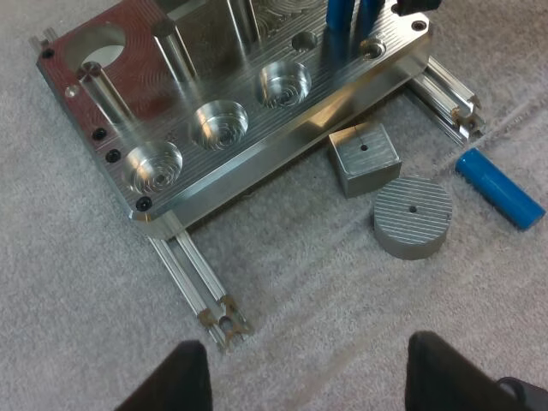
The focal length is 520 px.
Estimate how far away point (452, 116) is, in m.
0.372
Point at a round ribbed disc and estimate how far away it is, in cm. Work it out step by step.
Location: (413, 207)
Opposite edges: (412, 177), (412, 259)
Apparent size = 259 - 177 = 82 px
True size: about 5.4 cm
Depth = focal length * true size / apparent size = 520 * 5.4 / 82 = 34.2 cm
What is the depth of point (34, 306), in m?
0.374
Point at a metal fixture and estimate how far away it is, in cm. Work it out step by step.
Location: (449, 103)
Opposite edges: (420, 74), (481, 134)
Apparent size = sqrt((481 - 420)^2 + (134 - 74)^2) = 86 px
True size: about 6.2 cm
Depth = focal length * true size / apparent size = 520 * 6.2 / 86 = 37.5 cm
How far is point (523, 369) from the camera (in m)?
0.313
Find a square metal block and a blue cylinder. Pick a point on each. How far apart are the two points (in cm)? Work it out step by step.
Square metal block: pixel (368, 162), depth: about 35.4 cm
Blue cylinder: pixel (501, 192), depth: about 34.8 cm
Offset in the image plane: about 8.9 cm
Depth offset = 35.4 - 34.8 = 0.6 cm
Straight-line distance = sqrt(offset in the image plane^2 + depth offset^2) = sqrt(8.9^2 + 0.6^2) = 8.9 cm
